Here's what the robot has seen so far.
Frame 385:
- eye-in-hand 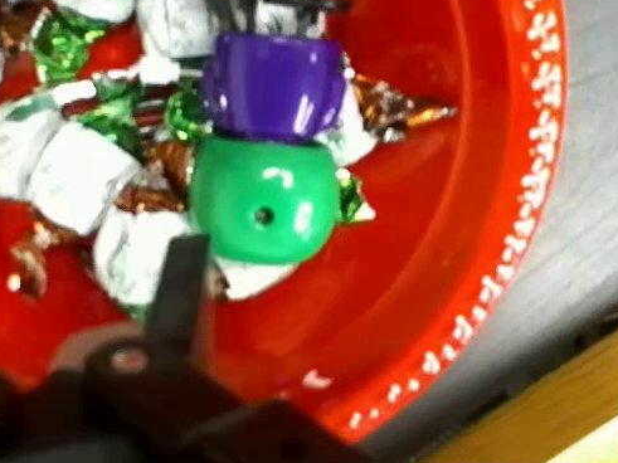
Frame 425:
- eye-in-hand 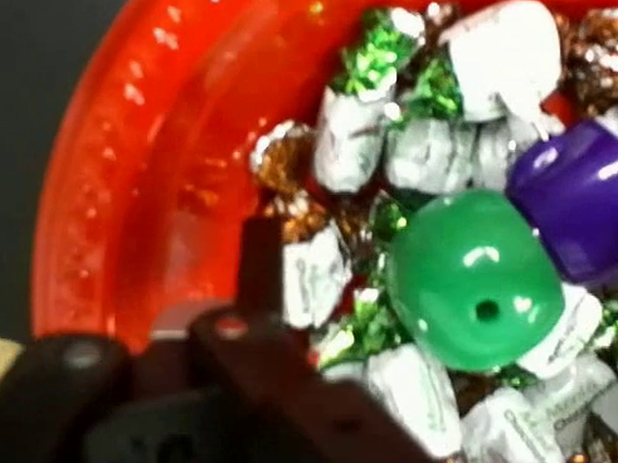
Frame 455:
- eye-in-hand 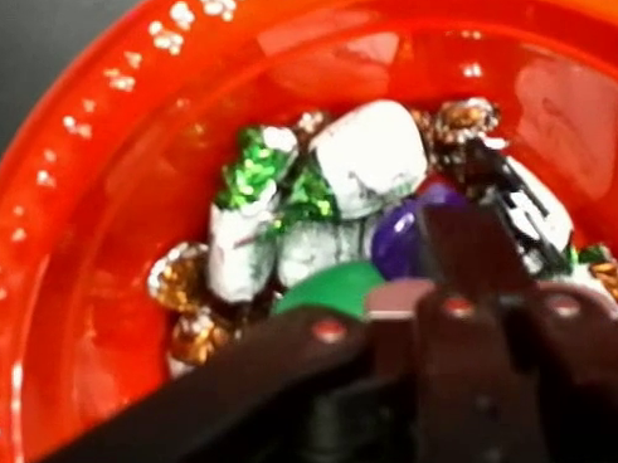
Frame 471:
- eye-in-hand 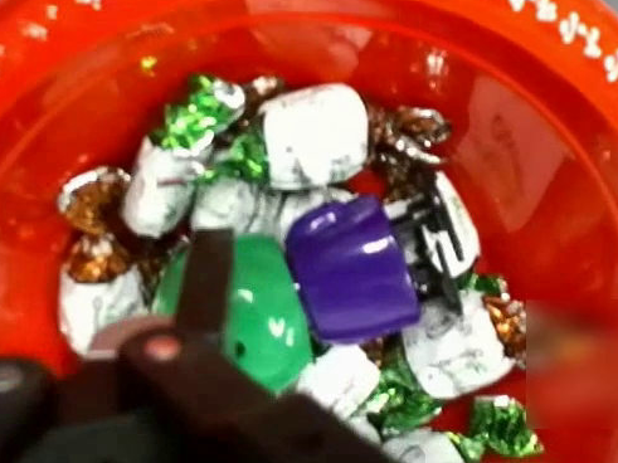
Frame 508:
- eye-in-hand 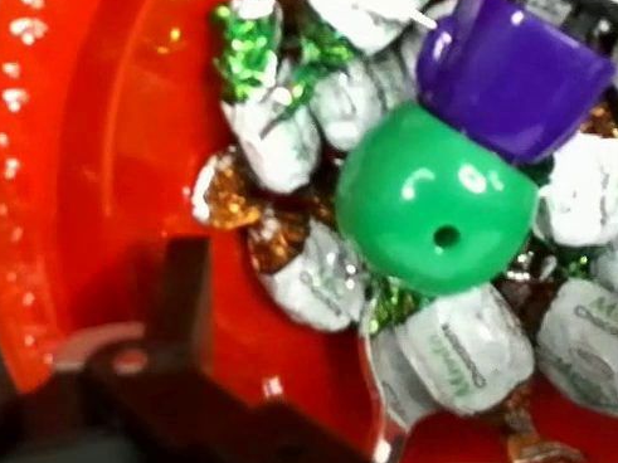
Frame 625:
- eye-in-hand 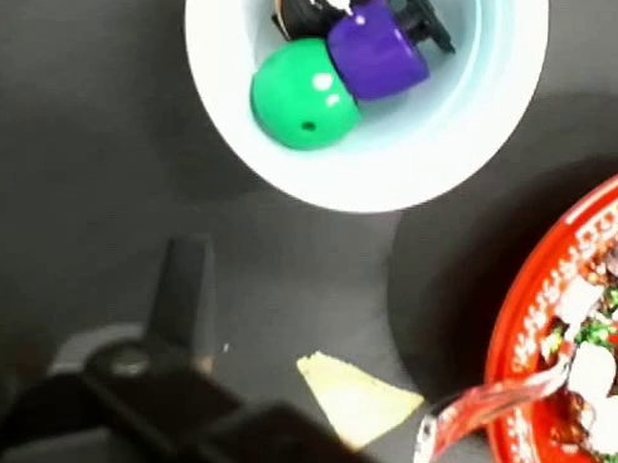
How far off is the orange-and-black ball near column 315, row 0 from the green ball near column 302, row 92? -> approximately 29 millimeters
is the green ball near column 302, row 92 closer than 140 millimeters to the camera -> no
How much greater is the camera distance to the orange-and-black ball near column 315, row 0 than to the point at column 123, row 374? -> approximately 163 millimeters
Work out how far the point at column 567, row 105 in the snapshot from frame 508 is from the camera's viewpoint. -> approximately 147 millimeters
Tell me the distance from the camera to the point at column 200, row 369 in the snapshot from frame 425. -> approximately 120 millimeters
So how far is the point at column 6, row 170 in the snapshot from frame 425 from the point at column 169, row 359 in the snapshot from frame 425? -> approximately 98 millimeters
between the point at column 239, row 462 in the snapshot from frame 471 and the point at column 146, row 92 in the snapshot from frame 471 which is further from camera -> the point at column 146, row 92 in the snapshot from frame 471
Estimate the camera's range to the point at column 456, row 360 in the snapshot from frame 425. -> approximately 180 millimeters
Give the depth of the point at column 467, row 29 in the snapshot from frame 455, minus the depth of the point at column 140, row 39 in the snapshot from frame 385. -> -38 millimeters
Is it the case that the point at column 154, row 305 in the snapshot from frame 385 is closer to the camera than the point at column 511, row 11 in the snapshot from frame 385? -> yes
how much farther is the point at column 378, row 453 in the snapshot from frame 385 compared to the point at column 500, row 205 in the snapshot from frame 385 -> approximately 89 millimeters
